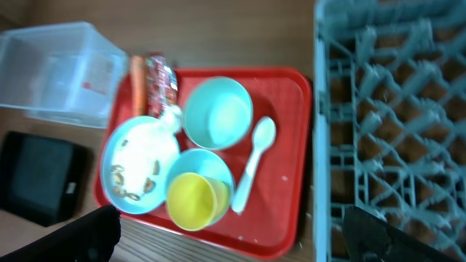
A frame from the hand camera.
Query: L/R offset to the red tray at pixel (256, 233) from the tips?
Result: right: 1.5 in
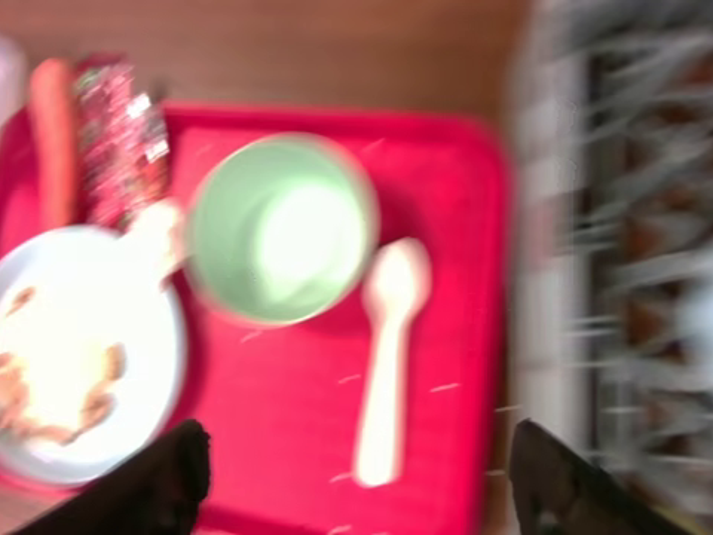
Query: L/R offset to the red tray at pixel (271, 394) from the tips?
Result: left: 2.4 in
